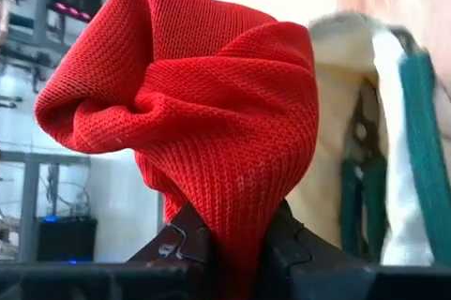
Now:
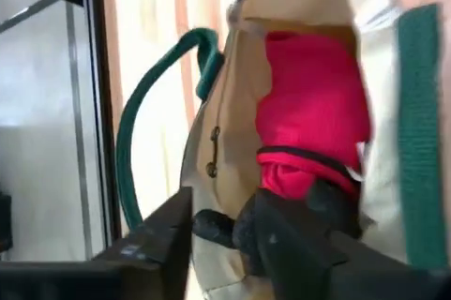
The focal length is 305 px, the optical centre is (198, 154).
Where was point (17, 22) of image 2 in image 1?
hidden
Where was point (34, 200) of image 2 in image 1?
[116, 226]
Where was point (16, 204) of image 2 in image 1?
[101, 228]
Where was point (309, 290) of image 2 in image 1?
on the gripper
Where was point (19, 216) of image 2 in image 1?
[102, 239]
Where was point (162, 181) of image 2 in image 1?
hidden
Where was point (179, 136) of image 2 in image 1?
hidden
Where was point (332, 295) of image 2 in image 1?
on the gripper
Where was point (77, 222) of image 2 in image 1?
hidden
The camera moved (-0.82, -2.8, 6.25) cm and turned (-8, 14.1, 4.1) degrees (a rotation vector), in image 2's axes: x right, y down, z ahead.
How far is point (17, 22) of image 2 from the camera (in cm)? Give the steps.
Match in image 1: hidden, so can't triangulate
Depth ≈ 264.3 cm
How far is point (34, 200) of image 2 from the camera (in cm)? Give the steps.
Match in image 1: (116, 226)
Lens distortion: small
Corrected for the turn = (116, 226) rotated by (8, -14.1, -4.1) degrees = (36, 196)
Shift in y = 196 - 200 = -4 px, too small to triangulate
Depth ≈ 267.6 cm
